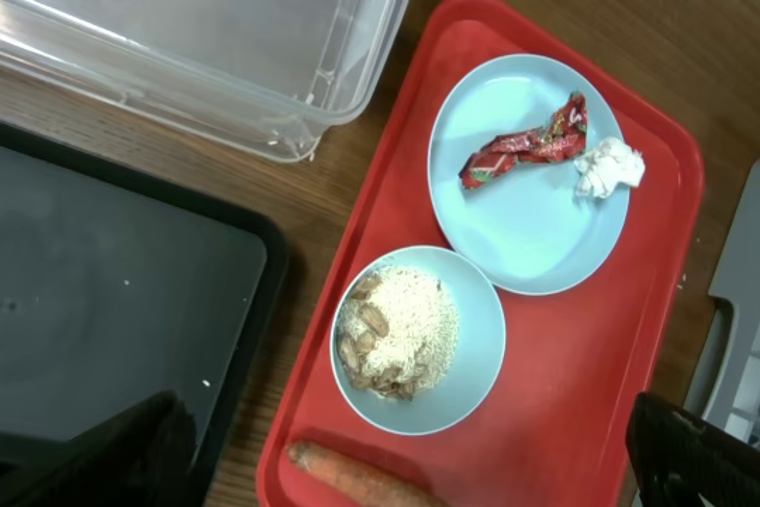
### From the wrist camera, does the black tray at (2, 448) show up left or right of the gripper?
left

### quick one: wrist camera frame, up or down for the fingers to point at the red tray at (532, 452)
down

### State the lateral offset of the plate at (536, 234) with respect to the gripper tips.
10.3cm to the right

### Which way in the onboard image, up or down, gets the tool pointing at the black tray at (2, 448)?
down

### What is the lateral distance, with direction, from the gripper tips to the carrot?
4.0cm to the left

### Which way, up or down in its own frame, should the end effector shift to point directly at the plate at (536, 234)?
down

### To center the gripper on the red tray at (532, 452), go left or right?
right

